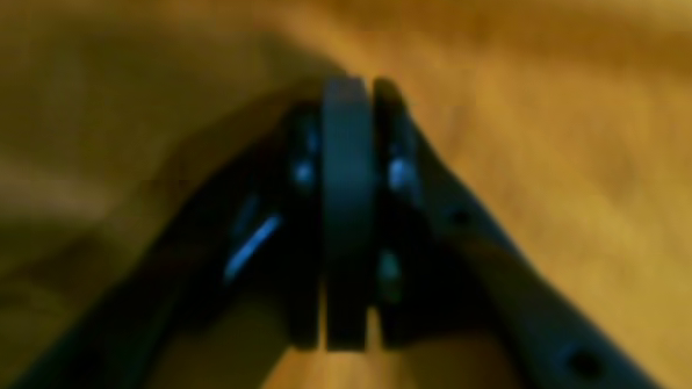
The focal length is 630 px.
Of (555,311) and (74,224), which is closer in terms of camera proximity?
(555,311)

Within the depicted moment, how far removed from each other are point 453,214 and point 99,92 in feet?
0.20

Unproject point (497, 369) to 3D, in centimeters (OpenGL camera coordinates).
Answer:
(1.6, -1.9, -6.9)

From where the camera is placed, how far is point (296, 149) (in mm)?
95

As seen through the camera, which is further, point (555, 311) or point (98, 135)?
point (98, 135)

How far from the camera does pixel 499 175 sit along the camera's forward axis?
0.12 meters

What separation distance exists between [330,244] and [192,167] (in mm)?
29

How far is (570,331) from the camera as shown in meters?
0.07

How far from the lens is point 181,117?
107 millimetres

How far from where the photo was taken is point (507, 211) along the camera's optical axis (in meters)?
0.12

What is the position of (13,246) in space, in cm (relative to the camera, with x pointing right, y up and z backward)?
(-5.2, -0.8, -9.9)

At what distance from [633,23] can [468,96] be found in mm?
35

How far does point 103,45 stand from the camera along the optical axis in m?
0.10

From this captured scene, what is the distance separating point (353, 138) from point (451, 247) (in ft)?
0.09

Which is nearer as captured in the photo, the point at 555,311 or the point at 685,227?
the point at 555,311

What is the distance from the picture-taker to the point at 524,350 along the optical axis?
65 mm

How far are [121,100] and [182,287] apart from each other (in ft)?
0.14

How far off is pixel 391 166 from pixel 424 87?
0.101 ft

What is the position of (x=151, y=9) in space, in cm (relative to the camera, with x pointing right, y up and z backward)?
(-3.3, 3.2, -10.6)

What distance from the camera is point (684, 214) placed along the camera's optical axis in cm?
12.8

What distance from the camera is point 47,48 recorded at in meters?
0.10
